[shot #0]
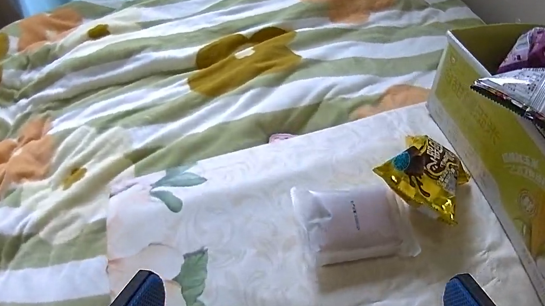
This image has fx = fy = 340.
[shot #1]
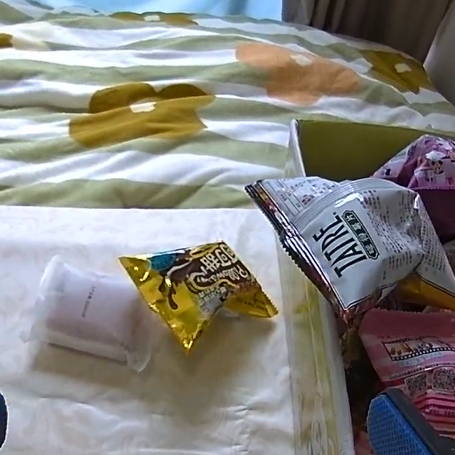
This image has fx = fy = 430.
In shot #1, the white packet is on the left.
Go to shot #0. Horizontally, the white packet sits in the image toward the right.
